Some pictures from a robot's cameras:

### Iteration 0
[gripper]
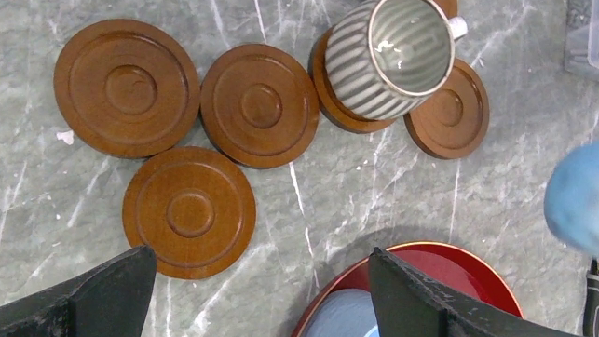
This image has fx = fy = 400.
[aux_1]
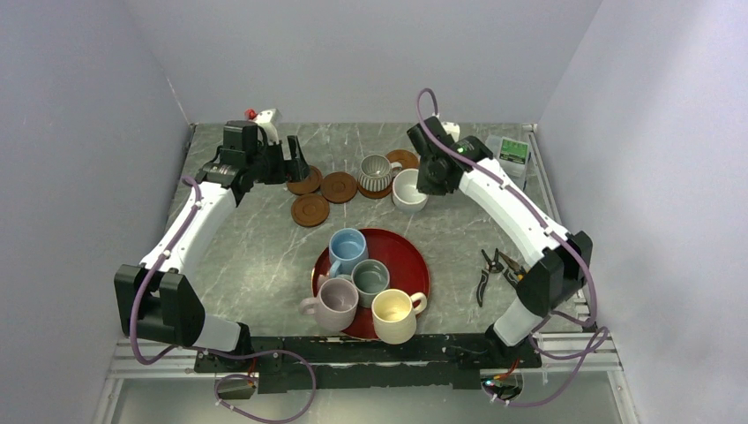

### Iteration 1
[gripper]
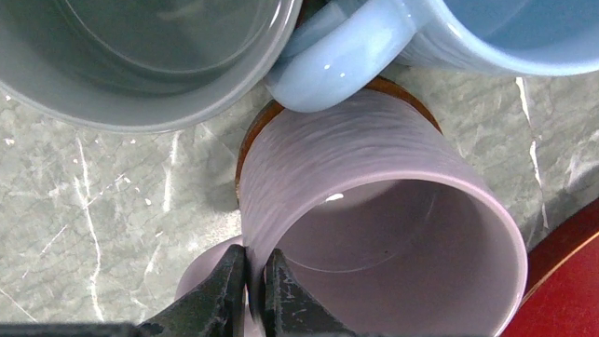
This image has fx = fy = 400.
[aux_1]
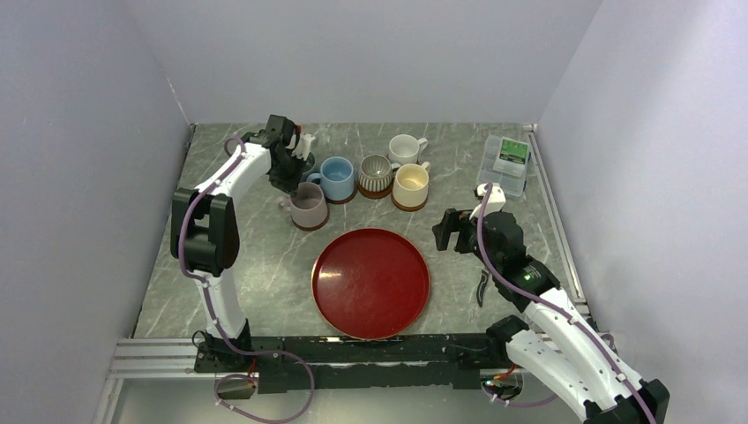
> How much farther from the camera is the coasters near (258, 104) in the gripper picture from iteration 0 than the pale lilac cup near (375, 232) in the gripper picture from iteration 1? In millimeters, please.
154 mm
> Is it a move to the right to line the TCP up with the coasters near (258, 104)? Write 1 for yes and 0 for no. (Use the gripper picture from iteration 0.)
0
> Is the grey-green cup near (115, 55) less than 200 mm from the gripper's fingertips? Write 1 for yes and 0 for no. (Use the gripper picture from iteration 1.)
1
